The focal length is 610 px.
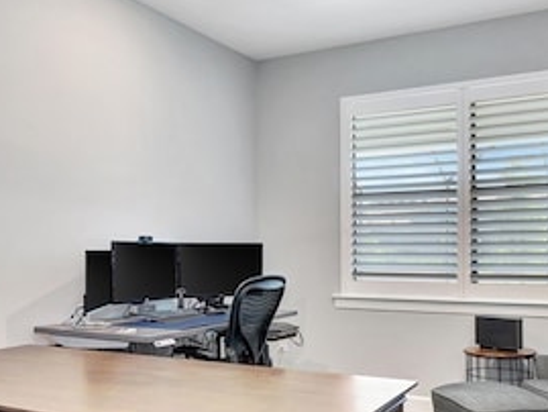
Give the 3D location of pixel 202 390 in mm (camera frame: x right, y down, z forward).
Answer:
(-234, 604, 1935)

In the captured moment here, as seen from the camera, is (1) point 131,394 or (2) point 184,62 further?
(2) point 184,62

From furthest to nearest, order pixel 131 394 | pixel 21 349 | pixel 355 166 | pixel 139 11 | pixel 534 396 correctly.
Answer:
pixel 355 166, pixel 139 11, pixel 534 396, pixel 21 349, pixel 131 394

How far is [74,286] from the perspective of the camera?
3670mm

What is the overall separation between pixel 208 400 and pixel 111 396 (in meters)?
0.32

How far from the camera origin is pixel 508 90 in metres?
4.56

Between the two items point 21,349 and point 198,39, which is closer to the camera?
point 21,349

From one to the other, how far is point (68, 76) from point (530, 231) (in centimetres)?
331

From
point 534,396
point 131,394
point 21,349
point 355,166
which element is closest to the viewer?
point 131,394

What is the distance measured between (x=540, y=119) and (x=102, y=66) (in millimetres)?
3059

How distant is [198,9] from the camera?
14.6 ft

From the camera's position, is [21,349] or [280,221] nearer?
[21,349]

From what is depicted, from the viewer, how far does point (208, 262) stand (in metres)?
4.45

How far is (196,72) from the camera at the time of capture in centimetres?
489

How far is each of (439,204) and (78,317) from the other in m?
2.81

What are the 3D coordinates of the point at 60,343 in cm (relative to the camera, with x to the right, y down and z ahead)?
(-123, 80, 343)

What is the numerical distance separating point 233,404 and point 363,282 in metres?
3.37

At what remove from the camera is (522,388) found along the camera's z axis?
11.9 feet

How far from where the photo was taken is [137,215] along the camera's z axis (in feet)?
13.8

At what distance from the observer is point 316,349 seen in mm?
5118

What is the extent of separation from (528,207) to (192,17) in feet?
9.22

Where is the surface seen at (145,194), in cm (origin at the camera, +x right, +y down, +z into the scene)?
(-91, -7, 429)

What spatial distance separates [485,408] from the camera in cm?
323
